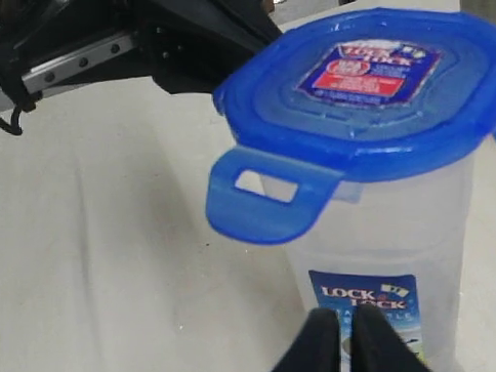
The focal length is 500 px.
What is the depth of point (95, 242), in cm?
39.8
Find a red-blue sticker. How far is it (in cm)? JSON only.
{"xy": [364, 72], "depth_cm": 15.6}
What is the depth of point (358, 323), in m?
0.104
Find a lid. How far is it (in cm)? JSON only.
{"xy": [380, 94], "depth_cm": 14.6}
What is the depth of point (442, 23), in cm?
17.3
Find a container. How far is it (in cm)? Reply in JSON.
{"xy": [360, 117], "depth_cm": 13.9}
